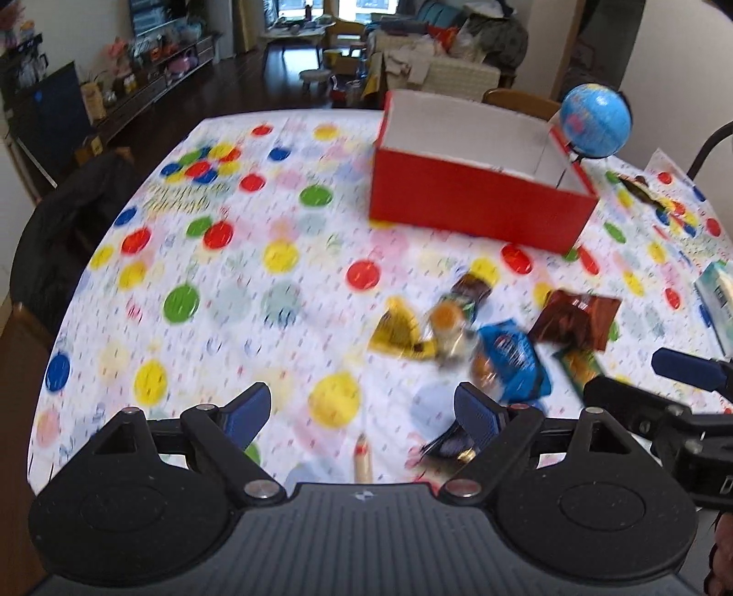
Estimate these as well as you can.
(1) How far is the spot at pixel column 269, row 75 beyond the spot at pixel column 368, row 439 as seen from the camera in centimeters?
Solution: Approximately 262.6 centimeters
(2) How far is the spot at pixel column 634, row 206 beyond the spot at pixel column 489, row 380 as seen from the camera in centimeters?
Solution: Approximately 20.9 centimeters
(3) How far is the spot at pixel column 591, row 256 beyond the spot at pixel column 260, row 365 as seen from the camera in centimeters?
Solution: Approximately 11.8 centimeters
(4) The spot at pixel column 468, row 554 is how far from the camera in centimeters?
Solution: Approximately 4.1 centimeters
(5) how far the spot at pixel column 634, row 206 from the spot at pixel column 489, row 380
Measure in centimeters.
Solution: Approximately 53.9 centimeters
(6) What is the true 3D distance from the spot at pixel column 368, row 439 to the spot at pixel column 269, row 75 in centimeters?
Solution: Approximately 375.4 centimeters
